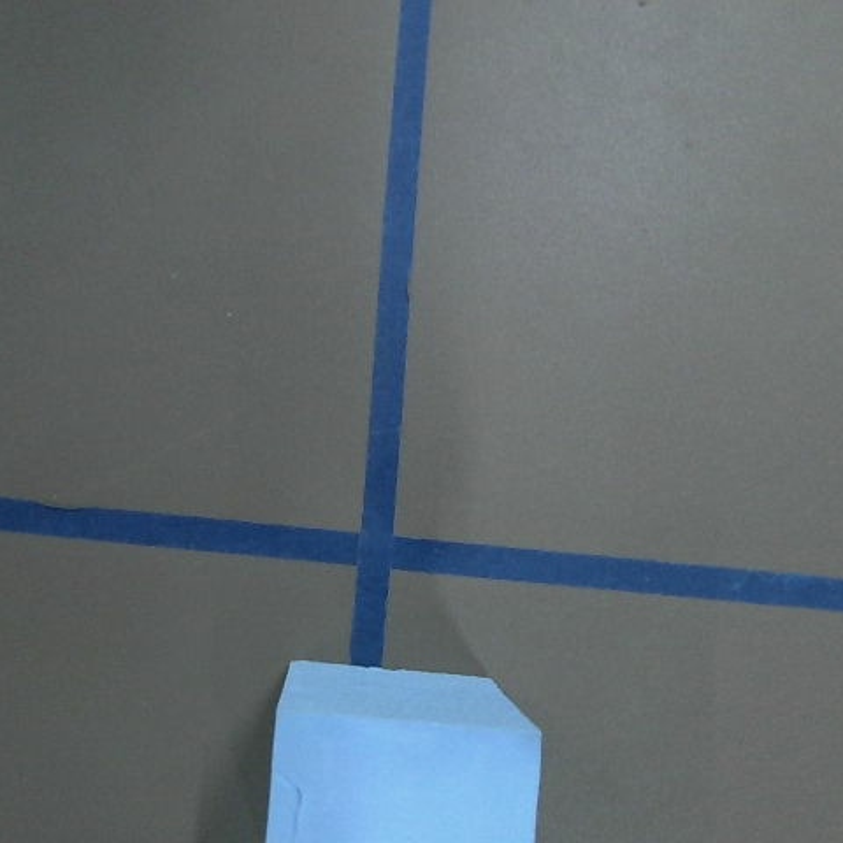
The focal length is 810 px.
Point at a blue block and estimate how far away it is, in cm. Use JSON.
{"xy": [389, 756], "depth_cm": 17.7}
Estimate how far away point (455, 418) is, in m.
0.247
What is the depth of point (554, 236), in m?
0.254
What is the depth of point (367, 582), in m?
0.242
